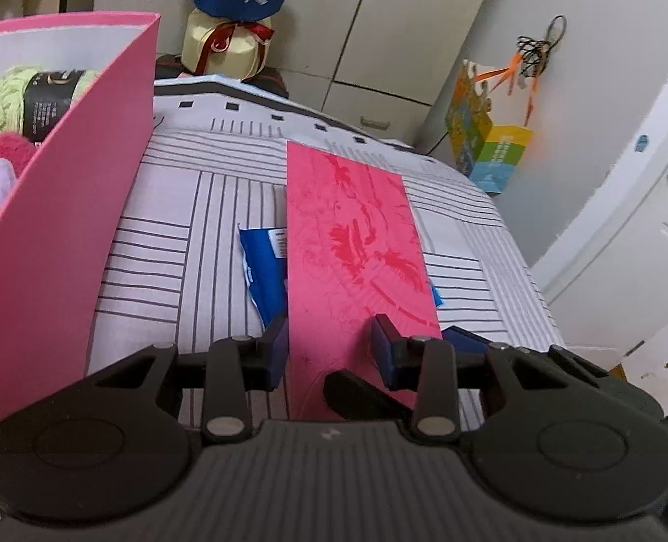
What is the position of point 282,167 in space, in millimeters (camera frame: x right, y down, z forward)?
(-46, -92, 309)

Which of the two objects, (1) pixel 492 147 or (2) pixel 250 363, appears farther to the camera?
(1) pixel 492 147

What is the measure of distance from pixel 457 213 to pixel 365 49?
2.383 feet

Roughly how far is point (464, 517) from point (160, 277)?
0.680 ft

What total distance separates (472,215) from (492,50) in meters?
0.729

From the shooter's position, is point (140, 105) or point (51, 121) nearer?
point (51, 121)

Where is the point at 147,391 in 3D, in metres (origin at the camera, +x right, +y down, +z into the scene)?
(-0.041, 0.028, 0.069)

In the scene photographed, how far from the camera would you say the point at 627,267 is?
25.65 inches

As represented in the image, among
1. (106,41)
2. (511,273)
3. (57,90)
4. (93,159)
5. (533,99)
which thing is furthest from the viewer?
(533,99)

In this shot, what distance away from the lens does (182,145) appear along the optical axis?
0.930 feet

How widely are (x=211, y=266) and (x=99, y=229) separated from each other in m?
0.077

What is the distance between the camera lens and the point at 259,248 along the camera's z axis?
0.221 meters

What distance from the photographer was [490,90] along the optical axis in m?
0.602

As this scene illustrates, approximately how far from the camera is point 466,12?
0.783 m

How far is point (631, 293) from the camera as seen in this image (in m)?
0.742

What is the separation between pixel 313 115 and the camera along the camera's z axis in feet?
1.389

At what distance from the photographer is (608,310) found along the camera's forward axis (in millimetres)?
795

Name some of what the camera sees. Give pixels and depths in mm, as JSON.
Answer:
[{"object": "striped bed", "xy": [170, 240], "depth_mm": 222}, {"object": "open pink box", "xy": [59, 240], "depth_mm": 112}, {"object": "flat red box", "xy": [353, 240], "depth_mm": 191}, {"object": "white door", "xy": [636, 230], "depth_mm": 564}]
